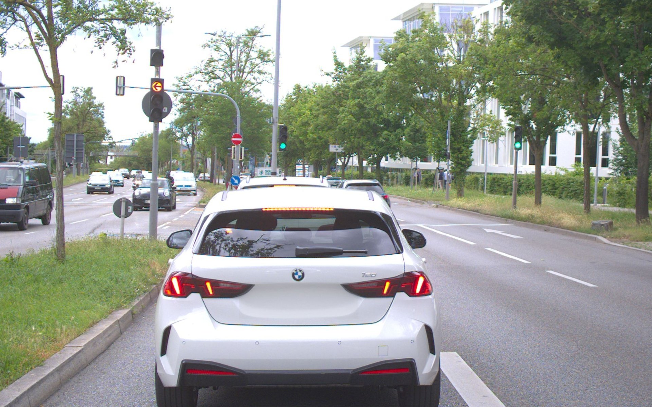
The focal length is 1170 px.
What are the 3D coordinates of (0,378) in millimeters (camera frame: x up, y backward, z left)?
(-1204, -8086, 2258)

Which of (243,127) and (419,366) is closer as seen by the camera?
(419,366)

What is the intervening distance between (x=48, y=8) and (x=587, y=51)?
73.0ft

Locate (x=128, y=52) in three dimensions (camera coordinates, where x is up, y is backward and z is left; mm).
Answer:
(2003, -15516, 2631)

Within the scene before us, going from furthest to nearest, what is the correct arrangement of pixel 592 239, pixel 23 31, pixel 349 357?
pixel 592 239 > pixel 23 31 > pixel 349 357

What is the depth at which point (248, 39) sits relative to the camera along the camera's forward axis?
256 feet

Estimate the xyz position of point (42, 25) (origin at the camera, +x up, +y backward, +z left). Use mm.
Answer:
(2487, -16369, 3983)

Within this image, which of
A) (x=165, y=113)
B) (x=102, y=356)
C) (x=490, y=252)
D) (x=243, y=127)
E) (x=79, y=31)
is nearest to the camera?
(x=102, y=356)

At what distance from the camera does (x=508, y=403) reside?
26.6ft

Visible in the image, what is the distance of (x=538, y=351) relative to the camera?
1075 cm

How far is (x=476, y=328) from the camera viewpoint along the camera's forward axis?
1215 cm

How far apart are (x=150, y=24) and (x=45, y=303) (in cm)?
537

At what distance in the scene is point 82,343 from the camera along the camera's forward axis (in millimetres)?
9889

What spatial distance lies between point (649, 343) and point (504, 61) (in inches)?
1122

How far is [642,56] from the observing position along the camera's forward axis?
31.4 m

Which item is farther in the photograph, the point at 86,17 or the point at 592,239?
the point at 592,239

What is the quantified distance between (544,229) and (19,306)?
81.8ft

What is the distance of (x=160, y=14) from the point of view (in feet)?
52.9

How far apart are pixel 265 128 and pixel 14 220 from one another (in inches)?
1395

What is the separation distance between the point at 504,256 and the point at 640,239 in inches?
242

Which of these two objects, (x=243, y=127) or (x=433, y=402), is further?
(x=243, y=127)

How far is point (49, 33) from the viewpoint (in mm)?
15915

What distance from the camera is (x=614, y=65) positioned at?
3340 cm
